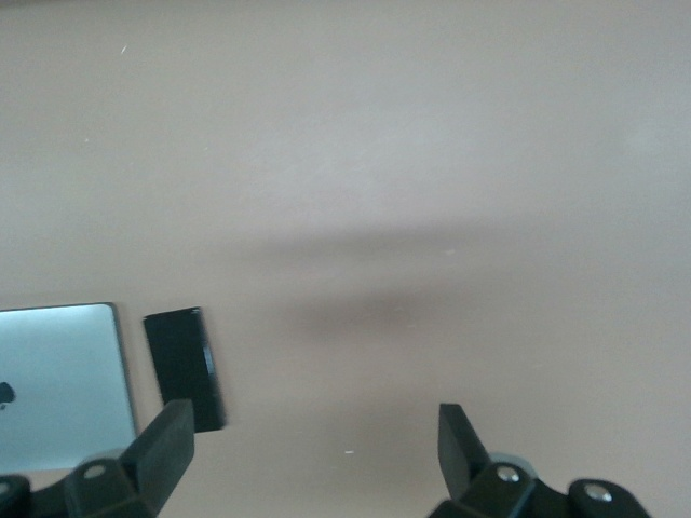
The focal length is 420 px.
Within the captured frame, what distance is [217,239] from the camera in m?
0.495

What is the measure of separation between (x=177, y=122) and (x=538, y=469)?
61.4cm

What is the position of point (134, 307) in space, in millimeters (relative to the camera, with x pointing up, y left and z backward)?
(-57, 263, -511)

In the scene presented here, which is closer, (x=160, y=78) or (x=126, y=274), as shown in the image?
(x=160, y=78)

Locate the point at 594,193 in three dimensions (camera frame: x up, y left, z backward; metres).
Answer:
(0.077, -0.284, -0.478)

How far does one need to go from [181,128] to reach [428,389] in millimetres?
427

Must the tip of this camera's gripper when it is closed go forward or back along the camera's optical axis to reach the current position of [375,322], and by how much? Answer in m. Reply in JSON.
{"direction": "forward", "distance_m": 0.342}

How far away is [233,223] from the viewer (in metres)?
0.492

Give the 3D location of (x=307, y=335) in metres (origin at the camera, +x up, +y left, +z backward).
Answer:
(-0.091, 0.050, -0.511)

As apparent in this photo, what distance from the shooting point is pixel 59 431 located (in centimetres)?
53.4

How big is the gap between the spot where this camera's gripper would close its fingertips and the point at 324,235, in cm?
34.1

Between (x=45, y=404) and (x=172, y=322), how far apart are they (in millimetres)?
203

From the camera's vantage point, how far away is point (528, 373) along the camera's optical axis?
0.511 meters

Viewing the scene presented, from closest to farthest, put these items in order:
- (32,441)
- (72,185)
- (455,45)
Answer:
(455,45), (72,185), (32,441)

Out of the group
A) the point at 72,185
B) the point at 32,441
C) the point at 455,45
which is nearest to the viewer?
the point at 455,45

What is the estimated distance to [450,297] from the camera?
499 mm

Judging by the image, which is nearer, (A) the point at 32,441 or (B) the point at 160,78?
(B) the point at 160,78

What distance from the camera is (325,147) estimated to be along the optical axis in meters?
0.477

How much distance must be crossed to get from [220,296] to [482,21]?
0.432 m

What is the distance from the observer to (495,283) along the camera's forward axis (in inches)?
19.52

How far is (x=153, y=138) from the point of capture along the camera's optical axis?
480 mm

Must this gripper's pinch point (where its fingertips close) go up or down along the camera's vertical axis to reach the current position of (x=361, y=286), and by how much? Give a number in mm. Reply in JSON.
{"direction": "up", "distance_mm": 29}

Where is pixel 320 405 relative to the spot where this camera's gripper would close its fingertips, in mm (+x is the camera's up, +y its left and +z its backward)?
(-122, 25, -360)

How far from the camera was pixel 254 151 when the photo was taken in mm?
479

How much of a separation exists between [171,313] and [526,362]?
438mm

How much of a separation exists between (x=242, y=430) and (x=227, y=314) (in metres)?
0.153

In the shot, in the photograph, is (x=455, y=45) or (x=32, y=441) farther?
(x=32, y=441)
